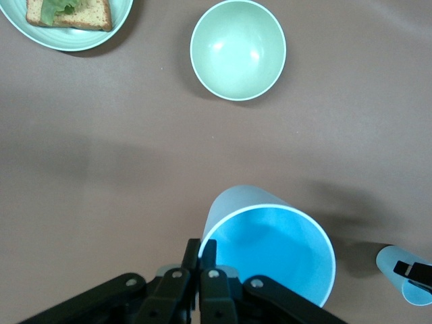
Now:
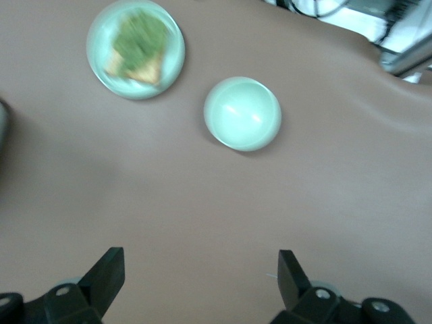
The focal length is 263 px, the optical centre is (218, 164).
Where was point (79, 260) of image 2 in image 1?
[71, 269]
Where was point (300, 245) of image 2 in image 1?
[322, 199]
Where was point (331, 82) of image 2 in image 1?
out of view
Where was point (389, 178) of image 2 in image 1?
[416, 104]
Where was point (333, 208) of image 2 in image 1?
[356, 151]
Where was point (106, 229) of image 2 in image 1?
[93, 228]
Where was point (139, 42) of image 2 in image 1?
out of view
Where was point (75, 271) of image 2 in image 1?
[69, 281]
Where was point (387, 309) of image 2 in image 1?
on the gripper
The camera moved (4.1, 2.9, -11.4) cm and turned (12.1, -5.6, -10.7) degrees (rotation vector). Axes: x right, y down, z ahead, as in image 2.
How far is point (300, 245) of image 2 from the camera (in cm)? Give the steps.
In image 1: (322, 199)
Lens distortion: small
Without the rotation = (322, 199) rotated by (-12.1, 5.6, 10.7) degrees = (346, 285)
Disparity in x = 346 - 300 = 46 px
Pixels from centre = 346 - 218 = 128 px
Depth = (focal length × move right - pixels from centre × move ahead) / disparity = (263 × 4.1 - 128 × (-11.4)) / 46 = (1078.3 - (-1459.2)) / 46 = 2537.5 / 46 = 55.2 cm
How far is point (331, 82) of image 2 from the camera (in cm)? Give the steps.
In image 1: out of view, so can't triangulate
Estimated depth ≈ 54.3 cm
